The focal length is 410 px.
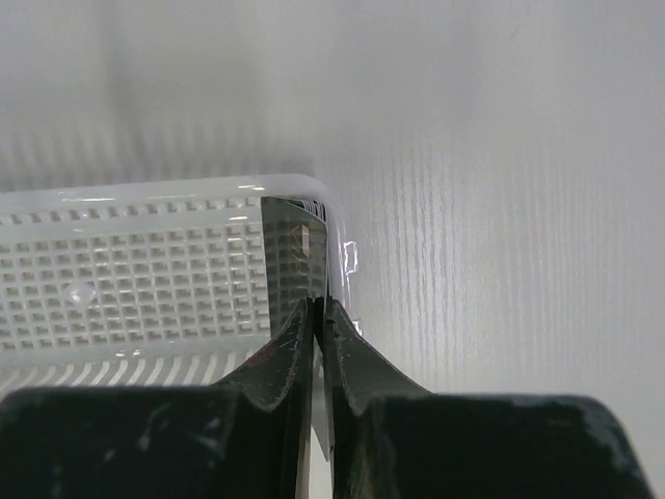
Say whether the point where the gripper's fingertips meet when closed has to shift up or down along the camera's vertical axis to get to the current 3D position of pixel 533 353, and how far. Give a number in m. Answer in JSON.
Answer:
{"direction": "down", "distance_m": 0.036}

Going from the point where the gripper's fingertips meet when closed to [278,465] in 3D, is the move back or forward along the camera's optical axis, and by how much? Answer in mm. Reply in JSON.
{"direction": "back", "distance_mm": 96}

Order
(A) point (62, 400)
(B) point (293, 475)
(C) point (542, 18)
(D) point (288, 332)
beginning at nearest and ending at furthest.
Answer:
(A) point (62, 400) < (B) point (293, 475) < (D) point (288, 332) < (C) point (542, 18)

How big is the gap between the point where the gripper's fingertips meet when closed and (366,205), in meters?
0.07

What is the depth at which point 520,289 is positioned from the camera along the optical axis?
21.6cm

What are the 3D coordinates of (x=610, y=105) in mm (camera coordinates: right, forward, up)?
(137, 198, 72)

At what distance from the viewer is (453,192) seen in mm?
204

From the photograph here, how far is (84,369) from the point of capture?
0.21m

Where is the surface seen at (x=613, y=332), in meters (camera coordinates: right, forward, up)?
(0.156, 0.223, -0.044)

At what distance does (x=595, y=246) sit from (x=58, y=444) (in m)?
0.24

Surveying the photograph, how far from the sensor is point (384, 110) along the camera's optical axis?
194 mm

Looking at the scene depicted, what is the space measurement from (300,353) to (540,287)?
0.560 feet

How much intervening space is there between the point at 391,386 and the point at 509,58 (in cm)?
18.0

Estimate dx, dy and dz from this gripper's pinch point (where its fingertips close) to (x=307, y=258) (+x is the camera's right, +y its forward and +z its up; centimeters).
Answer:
(-0.8, 4.3, 1.8)

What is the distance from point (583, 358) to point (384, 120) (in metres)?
0.17

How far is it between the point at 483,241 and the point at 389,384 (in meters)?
0.15

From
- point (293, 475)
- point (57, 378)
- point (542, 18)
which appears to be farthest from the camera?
point (57, 378)

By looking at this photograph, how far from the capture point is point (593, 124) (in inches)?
7.84

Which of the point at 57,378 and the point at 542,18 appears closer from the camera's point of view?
the point at 542,18

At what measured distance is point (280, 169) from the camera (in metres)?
0.20

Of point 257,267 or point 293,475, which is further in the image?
point 257,267

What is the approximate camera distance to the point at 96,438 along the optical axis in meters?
0.03

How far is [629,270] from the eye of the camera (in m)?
0.22

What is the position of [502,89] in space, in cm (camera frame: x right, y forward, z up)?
(8.2, 19.4, 7.8)

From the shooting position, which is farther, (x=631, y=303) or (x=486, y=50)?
(x=631, y=303)

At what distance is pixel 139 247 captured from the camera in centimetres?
20.0

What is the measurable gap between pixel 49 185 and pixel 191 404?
0.21m
